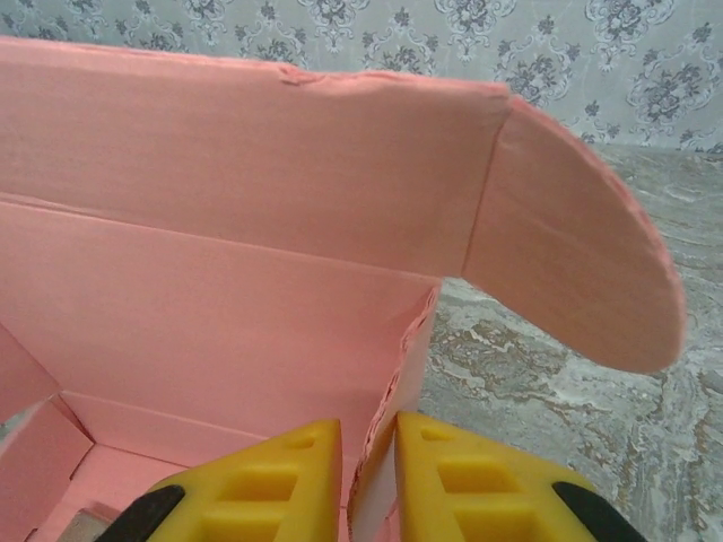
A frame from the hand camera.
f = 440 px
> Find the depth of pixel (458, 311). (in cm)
About 25 cm.
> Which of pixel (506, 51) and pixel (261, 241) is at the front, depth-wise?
Pixel (261, 241).
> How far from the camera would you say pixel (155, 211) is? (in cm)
About 9 cm.
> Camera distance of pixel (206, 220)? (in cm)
About 9 cm.
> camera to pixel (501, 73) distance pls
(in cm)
About 38 cm.
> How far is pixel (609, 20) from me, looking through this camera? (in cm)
About 34 cm.
